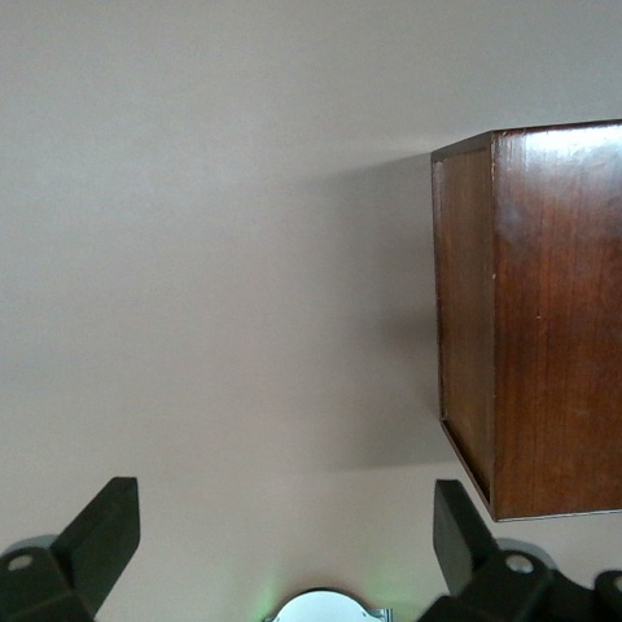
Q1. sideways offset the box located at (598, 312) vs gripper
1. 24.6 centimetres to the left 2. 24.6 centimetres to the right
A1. 2. 24.6 centimetres to the right

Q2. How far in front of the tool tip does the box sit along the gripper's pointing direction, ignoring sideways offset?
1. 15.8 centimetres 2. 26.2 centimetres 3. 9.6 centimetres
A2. 2. 26.2 centimetres

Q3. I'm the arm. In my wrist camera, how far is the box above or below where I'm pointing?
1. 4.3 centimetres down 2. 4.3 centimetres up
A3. 2. 4.3 centimetres up

